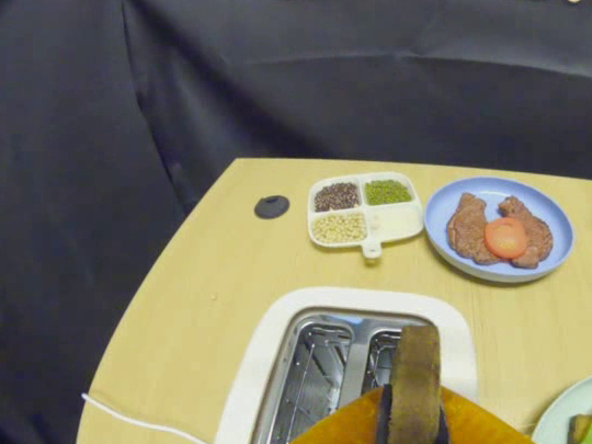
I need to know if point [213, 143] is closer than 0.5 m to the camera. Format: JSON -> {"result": false}
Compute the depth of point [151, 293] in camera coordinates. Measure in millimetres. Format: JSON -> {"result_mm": 452}
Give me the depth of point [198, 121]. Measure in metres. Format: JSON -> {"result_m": 0.747}
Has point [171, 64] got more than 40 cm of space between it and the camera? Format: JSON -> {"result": true}
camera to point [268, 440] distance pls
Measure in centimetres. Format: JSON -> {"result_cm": 13.9}
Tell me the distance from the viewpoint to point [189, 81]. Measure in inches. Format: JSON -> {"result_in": 27.1}
